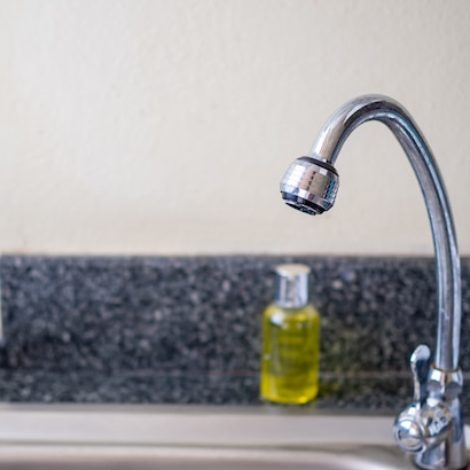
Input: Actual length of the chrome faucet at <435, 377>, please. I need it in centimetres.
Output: ~31.4 cm
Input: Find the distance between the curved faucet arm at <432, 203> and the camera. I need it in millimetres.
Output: ~1023 mm
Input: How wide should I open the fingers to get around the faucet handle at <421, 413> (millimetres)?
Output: ~38 mm
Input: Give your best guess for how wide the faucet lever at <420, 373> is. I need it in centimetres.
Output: ~1.4 cm
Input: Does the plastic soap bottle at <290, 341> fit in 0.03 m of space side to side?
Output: no
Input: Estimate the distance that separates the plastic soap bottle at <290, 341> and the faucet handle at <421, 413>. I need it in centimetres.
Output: ~16.2 cm
